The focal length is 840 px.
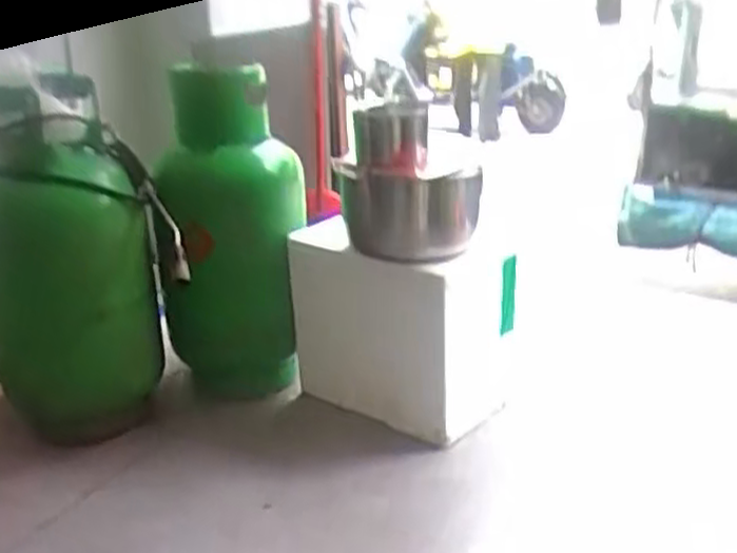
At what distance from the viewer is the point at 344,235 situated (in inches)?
66.52

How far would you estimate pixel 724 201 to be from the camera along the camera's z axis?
248.9cm

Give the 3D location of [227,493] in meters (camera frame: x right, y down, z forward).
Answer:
(-0.260, 0.398, 1.549)

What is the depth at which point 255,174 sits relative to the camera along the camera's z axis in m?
1.813

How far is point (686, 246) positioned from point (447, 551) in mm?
1728

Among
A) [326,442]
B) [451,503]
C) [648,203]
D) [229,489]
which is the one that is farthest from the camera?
[648,203]

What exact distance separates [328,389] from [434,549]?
0.666 metres

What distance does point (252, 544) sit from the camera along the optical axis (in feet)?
4.866

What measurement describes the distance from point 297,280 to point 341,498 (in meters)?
0.515

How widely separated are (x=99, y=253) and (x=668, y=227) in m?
1.818

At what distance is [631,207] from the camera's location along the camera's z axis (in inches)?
105.62

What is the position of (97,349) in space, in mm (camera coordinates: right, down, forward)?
(-524, 142, 1630)

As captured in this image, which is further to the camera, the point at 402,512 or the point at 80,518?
the point at 80,518

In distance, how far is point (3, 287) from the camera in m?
1.606

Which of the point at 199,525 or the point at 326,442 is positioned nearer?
the point at 199,525

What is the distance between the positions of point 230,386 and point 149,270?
30.9cm

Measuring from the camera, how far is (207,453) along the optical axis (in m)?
1.634

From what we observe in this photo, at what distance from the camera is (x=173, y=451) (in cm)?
167.8

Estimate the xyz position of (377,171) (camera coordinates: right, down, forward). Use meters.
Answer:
(0.017, -0.193, 1.555)

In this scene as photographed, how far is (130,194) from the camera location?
161.4cm

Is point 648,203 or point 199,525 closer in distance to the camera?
point 199,525

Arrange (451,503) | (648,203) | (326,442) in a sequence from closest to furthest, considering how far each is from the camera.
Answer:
(451,503) < (326,442) < (648,203)

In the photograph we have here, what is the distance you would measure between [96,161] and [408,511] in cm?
88.1
